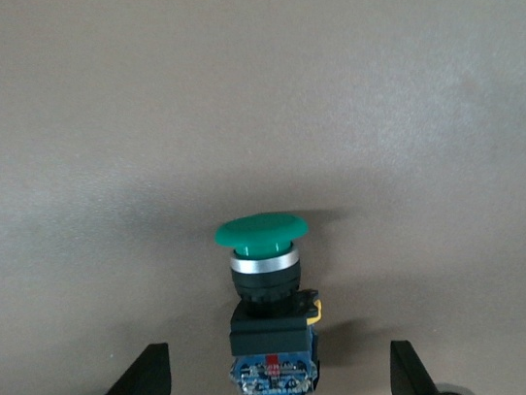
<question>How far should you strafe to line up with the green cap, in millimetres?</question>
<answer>7 mm to the left</answer>
